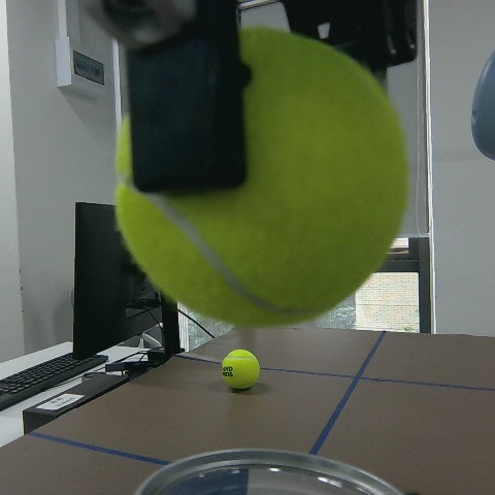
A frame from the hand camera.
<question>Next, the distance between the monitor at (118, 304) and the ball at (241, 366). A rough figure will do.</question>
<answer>About 38 cm.</answer>
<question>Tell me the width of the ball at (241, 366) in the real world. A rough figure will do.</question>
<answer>Close to 7 cm.</answer>
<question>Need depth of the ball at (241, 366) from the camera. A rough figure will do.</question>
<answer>That's 84 cm.</answer>
